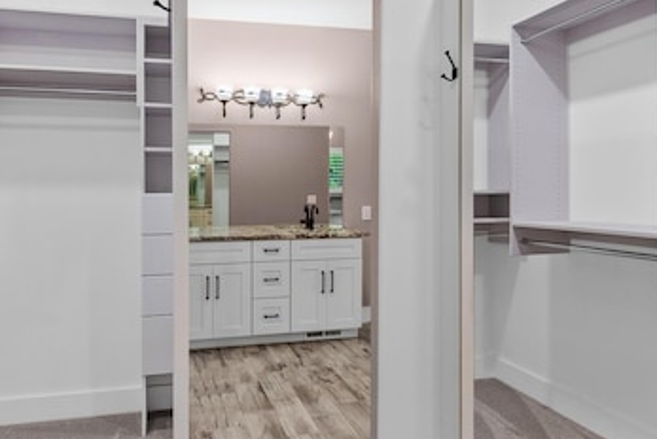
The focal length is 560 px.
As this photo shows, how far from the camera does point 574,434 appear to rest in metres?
2.47

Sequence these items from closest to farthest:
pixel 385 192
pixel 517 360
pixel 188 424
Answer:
1. pixel 188 424
2. pixel 385 192
3. pixel 517 360

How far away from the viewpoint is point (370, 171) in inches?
67.5

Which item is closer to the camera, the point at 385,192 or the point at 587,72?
the point at 385,192

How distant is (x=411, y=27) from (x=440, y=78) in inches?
6.6

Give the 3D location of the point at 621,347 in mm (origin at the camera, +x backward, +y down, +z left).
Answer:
(-2442, 537, -1234)

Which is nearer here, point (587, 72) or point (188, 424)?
point (188, 424)

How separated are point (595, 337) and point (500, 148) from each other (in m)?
0.94

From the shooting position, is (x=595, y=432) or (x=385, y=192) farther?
(x=595, y=432)

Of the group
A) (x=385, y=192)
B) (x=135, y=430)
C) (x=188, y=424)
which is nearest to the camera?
(x=188, y=424)

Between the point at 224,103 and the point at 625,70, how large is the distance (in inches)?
65.9

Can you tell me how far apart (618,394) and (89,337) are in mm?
2558

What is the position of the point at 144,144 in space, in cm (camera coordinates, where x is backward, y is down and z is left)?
(-266, -36, 89)

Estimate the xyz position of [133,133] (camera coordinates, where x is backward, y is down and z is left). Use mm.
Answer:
(-2958, -466, 1056)

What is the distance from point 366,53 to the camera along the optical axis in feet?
5.46

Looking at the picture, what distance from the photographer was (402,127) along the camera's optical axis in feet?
5.41

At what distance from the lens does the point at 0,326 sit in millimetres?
2842

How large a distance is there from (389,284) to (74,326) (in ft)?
6.32

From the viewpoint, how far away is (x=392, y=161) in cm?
171

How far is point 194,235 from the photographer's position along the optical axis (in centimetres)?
137

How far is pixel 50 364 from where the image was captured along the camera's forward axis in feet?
9.58

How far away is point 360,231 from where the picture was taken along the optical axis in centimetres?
174

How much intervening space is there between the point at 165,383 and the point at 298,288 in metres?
1.50
